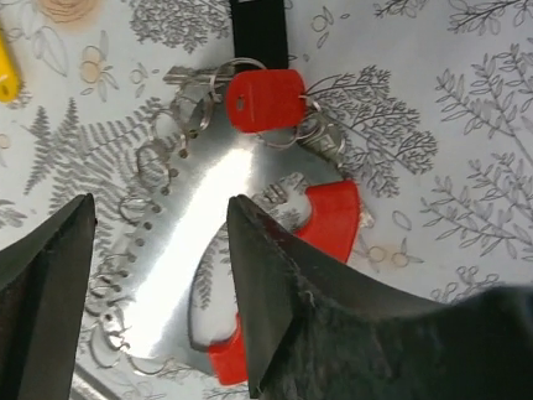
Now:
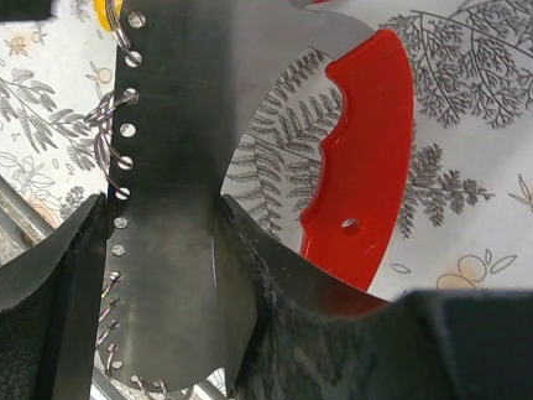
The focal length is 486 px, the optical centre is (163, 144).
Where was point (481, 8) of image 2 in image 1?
[323, 93]
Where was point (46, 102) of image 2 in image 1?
out of view
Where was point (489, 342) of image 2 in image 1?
on the gripper
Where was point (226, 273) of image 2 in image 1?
on the gripper
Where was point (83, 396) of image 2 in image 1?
on the gripper
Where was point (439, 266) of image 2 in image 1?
hidden
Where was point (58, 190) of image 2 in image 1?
out of view
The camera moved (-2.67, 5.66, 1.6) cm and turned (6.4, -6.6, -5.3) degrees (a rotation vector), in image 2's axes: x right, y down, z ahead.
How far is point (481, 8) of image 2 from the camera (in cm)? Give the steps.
Same point in image 1: (323, 93)
Lens distortion: small
With the camera's turn undone = (323, 93) rotated by (-6.4, 6.6, 5.3) degrees = (389, 165)
Parallax in y = 165 - 8 = 157 px
Pixels from centre = 165 - 144 = 21 px
Depth = (focal length · move down - pixels from centre · move ahead) / parallax = (486 · 5.66 - 21 · 1.6) / 157 = (2750.76 - 33.6) / 157 = 2717.16 / 157 = 17.3 cm
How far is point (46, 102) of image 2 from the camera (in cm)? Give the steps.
Same point in image 1: out of view, so can't triangulate
Depth ≈ 27.1 cm
